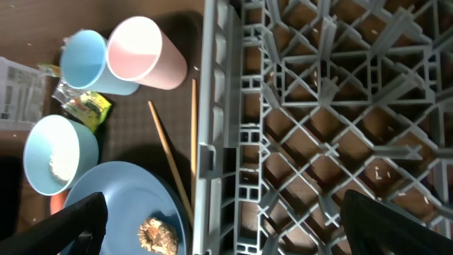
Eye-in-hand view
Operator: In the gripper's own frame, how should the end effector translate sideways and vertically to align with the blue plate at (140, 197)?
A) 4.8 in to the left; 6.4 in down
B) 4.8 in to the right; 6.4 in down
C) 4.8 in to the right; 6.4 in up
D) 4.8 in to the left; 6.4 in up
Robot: A
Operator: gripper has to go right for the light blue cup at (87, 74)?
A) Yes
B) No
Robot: B
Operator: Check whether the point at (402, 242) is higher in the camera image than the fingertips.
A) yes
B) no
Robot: B
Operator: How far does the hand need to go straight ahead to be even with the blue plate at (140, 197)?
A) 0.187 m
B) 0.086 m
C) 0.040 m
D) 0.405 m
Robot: A
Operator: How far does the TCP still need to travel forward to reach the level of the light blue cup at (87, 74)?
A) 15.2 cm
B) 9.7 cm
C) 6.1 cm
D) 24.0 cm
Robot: D
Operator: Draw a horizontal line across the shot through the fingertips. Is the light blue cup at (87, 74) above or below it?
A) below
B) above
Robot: B
